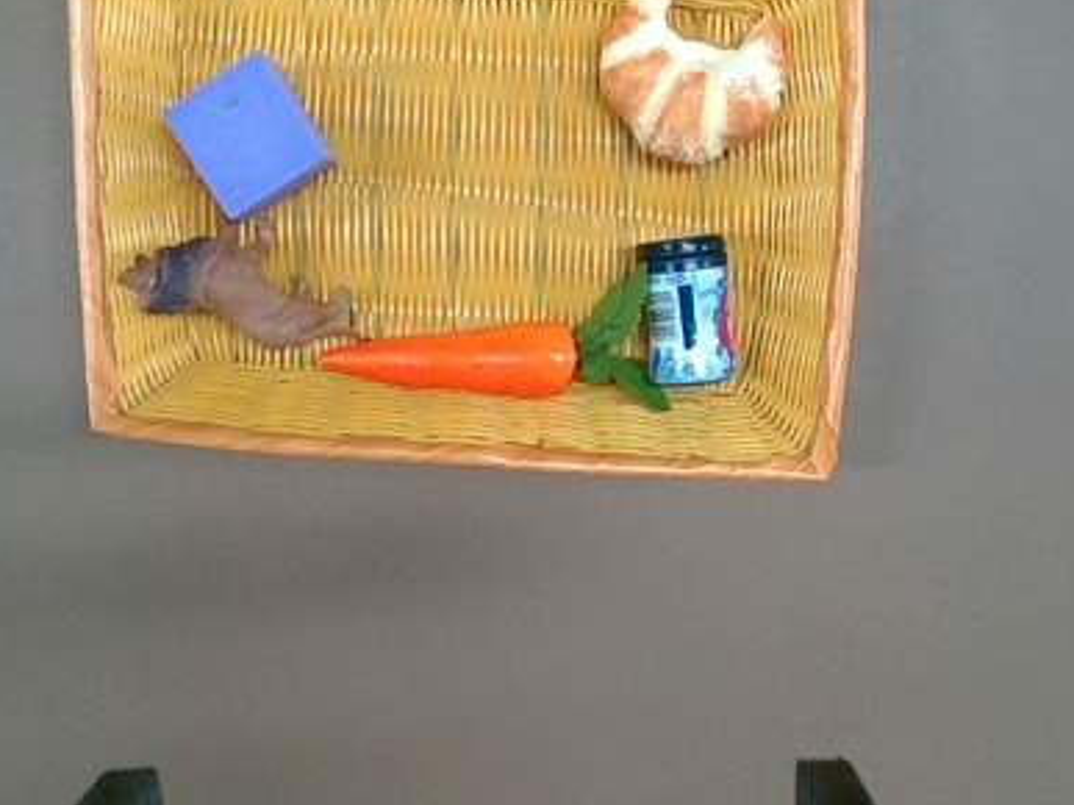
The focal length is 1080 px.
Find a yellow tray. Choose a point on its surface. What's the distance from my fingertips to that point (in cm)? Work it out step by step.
Where the fingertips would meet: pixel (484, 778), depth: about 16.4 cm
Yellow tray: pixel (434, 15), depth: about 59.3 cm
Ahead = object depth - fingertip depth = 59.3 - 16.4 = 42.9 cm
Right of the fingertips: about -5.6 cm
Down from the fingertips: about -26.6 cm
Distance = sqrt(ahead^2 + right^2 + down^2) = sqrt(42.9^2 + (-5.6)^2 + (-26.6)^2) = 50.8 cm
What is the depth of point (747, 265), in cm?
61.5
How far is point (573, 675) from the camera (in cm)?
65.0
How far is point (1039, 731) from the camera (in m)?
0.66
